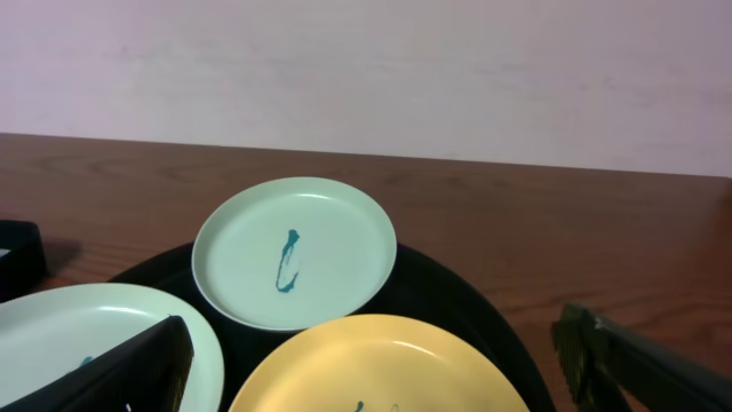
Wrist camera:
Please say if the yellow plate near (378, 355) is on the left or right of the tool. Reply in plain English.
From what I can see, right.

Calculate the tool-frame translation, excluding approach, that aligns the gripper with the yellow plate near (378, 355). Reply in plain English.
Move 1.0 centimeters right and 14.0 centimeters down.

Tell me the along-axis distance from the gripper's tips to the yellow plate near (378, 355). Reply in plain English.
About 12.8 centimeters along the axis.

